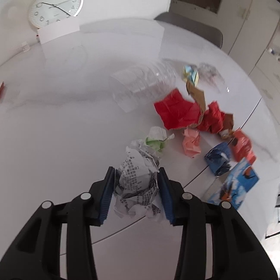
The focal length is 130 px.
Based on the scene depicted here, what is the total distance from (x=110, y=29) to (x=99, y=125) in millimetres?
519

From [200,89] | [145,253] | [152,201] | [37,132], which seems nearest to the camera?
[152,201]

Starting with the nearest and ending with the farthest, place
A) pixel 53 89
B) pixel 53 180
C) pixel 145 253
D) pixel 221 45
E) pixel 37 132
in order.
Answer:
1. pixel 145 253
2. pixel 53 180
3. pixel 37 132
4. pixel 53 89
5. pixel 221 45

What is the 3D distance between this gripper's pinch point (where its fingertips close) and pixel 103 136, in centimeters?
8.9

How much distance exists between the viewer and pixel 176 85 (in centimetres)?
26.7

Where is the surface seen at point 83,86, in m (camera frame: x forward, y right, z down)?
(0.236, -0.114, -0.109)

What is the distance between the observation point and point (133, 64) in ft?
0.940

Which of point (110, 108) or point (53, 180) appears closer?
point (53, 180)

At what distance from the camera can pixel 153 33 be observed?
433mm

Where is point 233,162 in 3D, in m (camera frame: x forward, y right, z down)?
(0.199, 0.175, 0.040)

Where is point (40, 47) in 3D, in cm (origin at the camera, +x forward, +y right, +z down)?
(34.0, -42.1, -39.9)

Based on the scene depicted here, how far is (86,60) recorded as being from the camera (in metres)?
0.285

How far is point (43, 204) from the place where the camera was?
0.058 metres

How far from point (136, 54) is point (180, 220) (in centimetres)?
37.7

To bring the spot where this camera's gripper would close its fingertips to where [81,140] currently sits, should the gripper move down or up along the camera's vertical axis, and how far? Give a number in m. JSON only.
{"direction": "up", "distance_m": 0.035}

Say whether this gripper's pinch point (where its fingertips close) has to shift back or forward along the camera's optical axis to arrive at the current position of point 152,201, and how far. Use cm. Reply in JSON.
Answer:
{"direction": "back", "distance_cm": 3.8}

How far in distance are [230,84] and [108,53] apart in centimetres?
37.6

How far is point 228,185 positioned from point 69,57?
462 mm

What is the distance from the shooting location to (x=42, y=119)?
0.193 metres

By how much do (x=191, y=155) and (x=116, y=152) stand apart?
0.360ft

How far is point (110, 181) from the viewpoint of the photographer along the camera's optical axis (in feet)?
0.308

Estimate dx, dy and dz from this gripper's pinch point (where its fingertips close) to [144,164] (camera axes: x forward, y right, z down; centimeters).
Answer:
(-2.8, 0.9, -1.6)

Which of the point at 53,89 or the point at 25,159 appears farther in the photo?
the point at 53,89

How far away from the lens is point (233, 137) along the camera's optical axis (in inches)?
7.93

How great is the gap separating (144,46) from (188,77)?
0.660ft

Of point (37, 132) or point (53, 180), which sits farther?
point (37, 132)

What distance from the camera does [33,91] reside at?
0.222 meters
